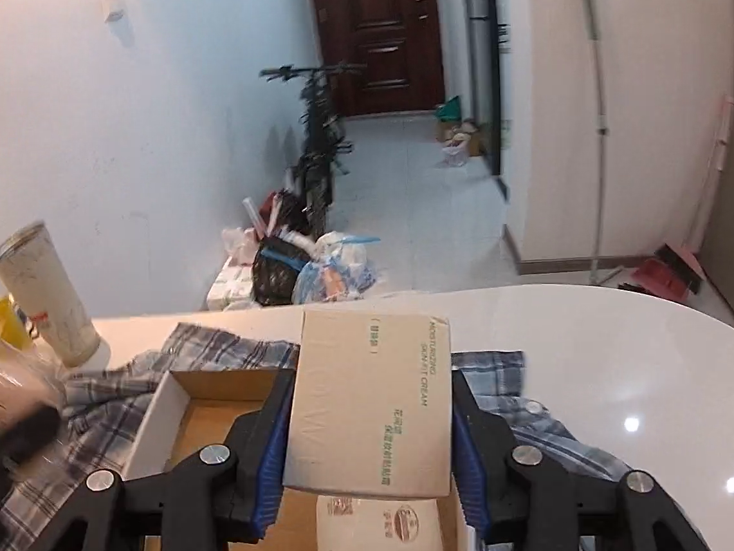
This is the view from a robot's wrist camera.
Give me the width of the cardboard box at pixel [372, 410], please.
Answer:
Approximately 41 mm.
